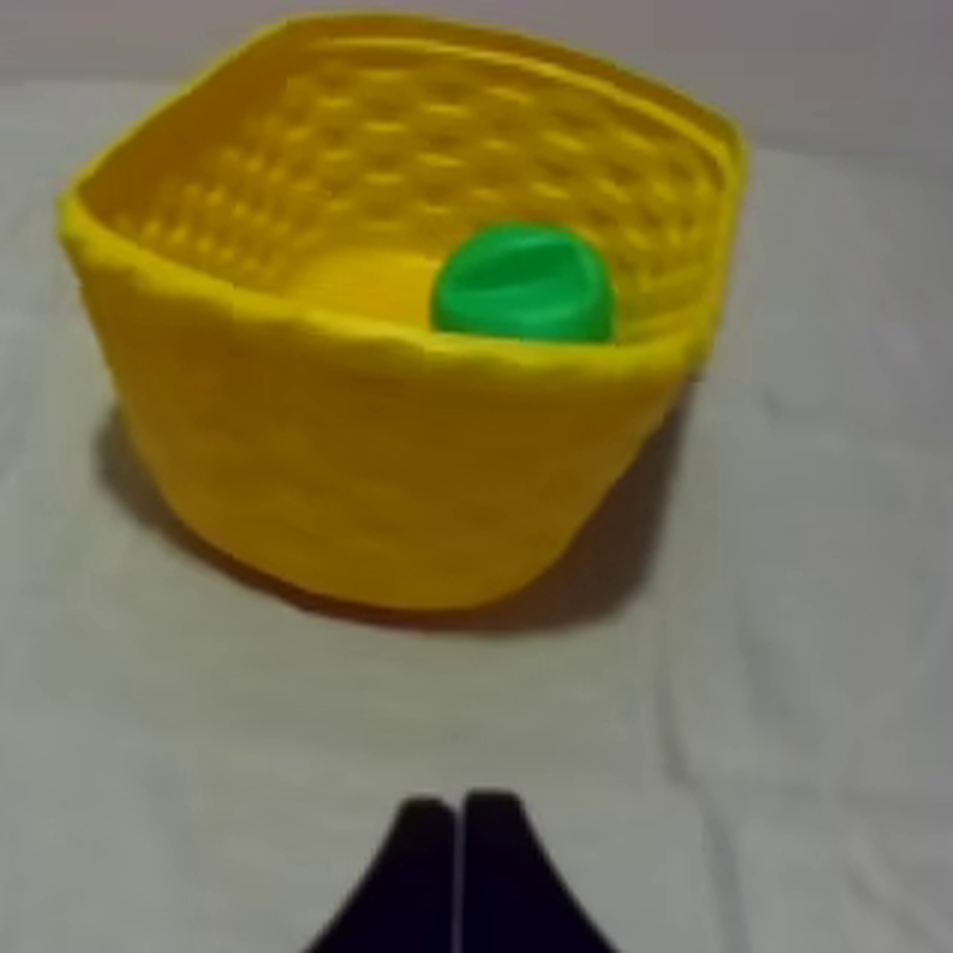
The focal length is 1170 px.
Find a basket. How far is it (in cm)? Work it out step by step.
Pixel: (392, 458)
Opposite edges: (69, 252), (698, 366)
Size in pixels = √((698 - 69)² + (366 - 252)²) = 639 px
True size ≈ 16.1 cm
Distance = focal length · true size / size in pixels = 1170 · 16.1 / 639 = 29.5 cm
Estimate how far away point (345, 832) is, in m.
0.287
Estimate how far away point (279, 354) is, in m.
0.264
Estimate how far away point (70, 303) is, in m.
0.425
